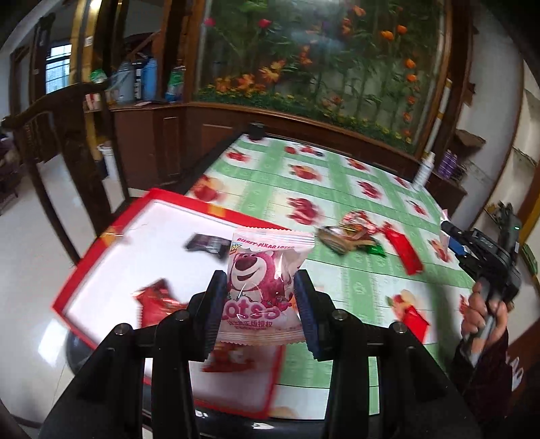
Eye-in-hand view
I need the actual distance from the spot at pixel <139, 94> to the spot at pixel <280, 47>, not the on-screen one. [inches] 45.2in
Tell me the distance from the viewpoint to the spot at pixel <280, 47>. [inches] 39.3in
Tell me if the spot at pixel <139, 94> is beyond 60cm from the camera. yep
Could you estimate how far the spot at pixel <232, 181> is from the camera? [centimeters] 46.1cm
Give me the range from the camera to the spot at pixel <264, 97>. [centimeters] 125.0cm
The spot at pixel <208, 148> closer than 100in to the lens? yep
